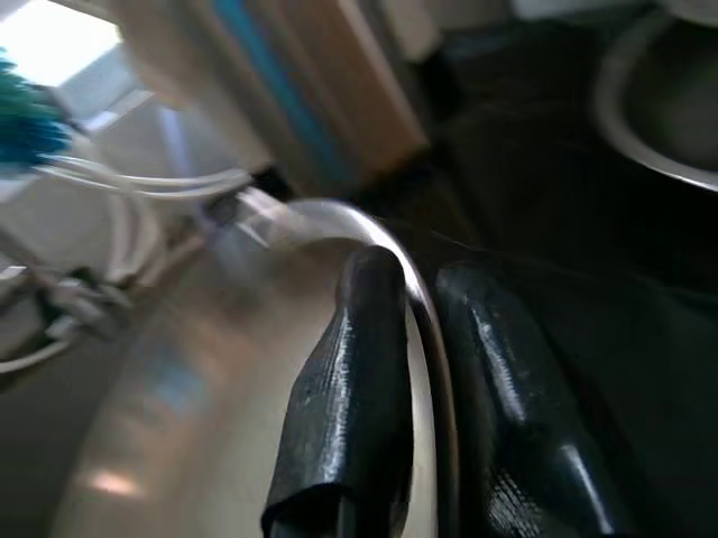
Q: How much is the distance from the surface at (321,400) to the surface at (367,29)? Roughly is fine. Tell me briefly.
A: ~25 cm
Q: Calculate the distance from the surface at (448,456) to the surface at (281,259). Roughly is fine. Tell me briefly.
A: Roughly 13 cm.
Q: Which is the far one, the surface at (290,165) or the surface at (212,331)? Answer in a sentence.
A: The surface at (290,165), it's more distant.
Q: Guess how far the surface at (281,259) is from the lens. Roughly is fine. Answer in a sentence.
A: I'd say 18 cm.
Q: Out of the surface at (367,29) and the surface at (263,305), which is closer in? Answer in a sentence.
A: That's the surface at (263,305).
Q: Can you tell how far the surface at (321,400) is from the camera? Roughly is fine. Tell me briefly.
A: About 6 cm from the camera.
